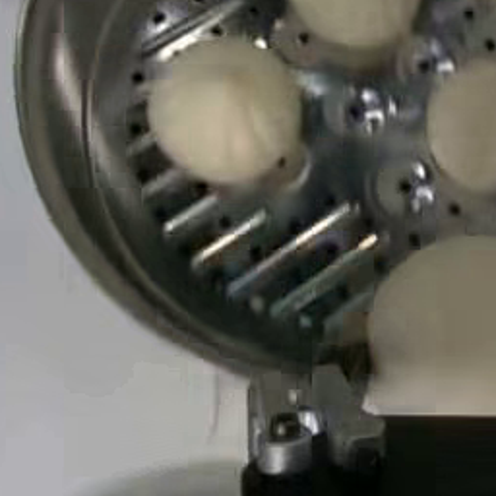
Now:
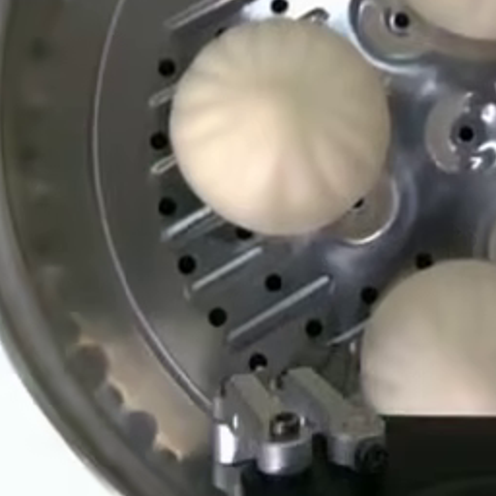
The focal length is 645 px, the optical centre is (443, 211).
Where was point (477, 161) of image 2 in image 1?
[364, 130]
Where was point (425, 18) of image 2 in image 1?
[320, 36]
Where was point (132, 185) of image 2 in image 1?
[118, 160]
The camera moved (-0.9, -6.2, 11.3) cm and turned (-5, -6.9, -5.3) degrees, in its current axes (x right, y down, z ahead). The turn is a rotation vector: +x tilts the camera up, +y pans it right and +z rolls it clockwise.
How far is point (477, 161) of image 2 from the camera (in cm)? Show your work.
Same point in image 1: (364, 130)
Lens distortion: small
With the camera's turn undone = (364, 130) rotated by (5, 6.9, 5.3) degrees = (452, 69)
Disparity in y = 69 − 161 = -92 px
Pixels from centre = 69 − 211 = -142 px
Depth = (focal length × move down − pixels from centre × move ahead) ÷ disparity = (645 × (-6.2) − (-142) × 11.3) ÷ (-92) = (-3999 − (-1604.6)) ÷ (-92) = -2394.4 ÷ (-92) = 26.0 cm
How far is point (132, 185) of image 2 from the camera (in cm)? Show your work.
Same point in image 1: (118, 160)
Lens distortion: small
With the camera's turn undone = (118, 160) rotated by (5, 6.9, 5.3) degrees = (215, 82)
Disparity in y = 82 − 185 = -103 px
Pixels from centre = 82 − 211 = -129 px
Depth = (focal length × move down − pixels from centre × move ahead) ÷ disparity = (645 × (-6.2) − (-129) × 11.3) ÷ (-103) = (-3999 − (-1457.7)) ÷ (-103) = -2541.3 ÷ (-103) = 24.7 cm
